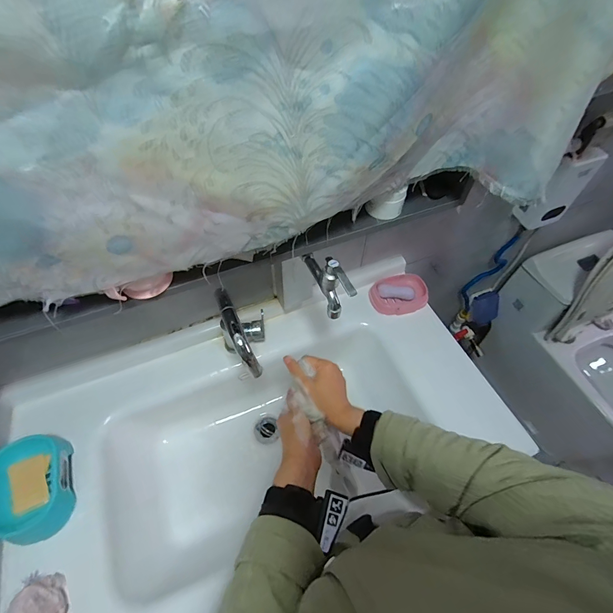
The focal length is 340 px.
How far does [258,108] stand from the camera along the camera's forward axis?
1.045 feet

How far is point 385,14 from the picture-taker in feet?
0.965

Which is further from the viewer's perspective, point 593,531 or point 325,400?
point 325,400

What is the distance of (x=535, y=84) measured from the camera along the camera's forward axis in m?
0.378

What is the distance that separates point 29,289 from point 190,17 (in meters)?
0.313

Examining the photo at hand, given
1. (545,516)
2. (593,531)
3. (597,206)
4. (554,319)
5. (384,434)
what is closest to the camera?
(593,531)

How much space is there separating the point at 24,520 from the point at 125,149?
0.583m

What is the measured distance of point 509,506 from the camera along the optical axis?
346mm

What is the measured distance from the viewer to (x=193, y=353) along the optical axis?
754mm

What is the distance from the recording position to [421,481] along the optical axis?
438 millimetres

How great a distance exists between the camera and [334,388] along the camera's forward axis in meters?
0.517

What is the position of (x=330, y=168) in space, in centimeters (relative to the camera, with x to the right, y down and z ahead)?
(2.5, -14.9, 37.7)

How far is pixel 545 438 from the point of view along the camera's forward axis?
4.587ft

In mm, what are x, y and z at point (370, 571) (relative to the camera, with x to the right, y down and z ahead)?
(61, 258, 323)

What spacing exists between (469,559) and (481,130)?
1.623 feet

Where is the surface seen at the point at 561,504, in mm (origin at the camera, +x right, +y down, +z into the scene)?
(240, 187, 318)

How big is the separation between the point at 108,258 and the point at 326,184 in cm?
24.9

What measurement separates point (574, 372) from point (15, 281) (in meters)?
1.450

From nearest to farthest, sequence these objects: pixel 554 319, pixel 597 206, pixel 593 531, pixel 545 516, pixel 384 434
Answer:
pixel 593 531
pixel 545 516
pixel 384 434
pixel 554 319
pixel 597 206

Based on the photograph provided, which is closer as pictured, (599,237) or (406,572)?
(406,572)

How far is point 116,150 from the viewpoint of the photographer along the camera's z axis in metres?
0.299

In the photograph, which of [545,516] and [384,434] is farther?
[384,434]

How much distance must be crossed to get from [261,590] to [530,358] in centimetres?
126.8
